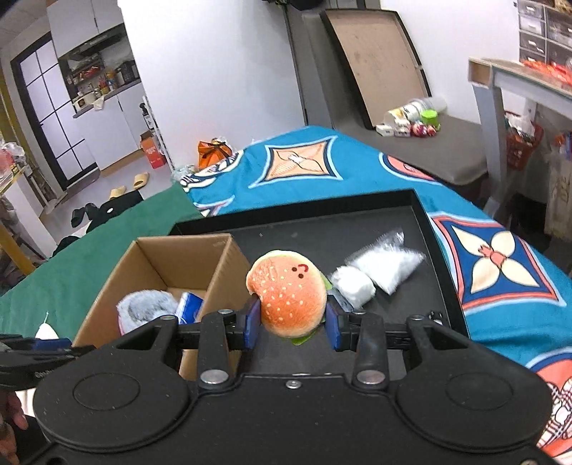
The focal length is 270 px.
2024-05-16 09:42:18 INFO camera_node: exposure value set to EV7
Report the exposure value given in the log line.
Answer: EV7
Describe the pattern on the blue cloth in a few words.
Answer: Large flower-like shapes with bold borders
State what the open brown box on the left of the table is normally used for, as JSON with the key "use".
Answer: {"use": "holding or storing items"}
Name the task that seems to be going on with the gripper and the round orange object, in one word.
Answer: Grasping
For the black tray seen at column 357, row 229 and the spot seen at column 234, row 264, how much farther from the camera is the first? Measure in cm.
Answer: 12 centimeters
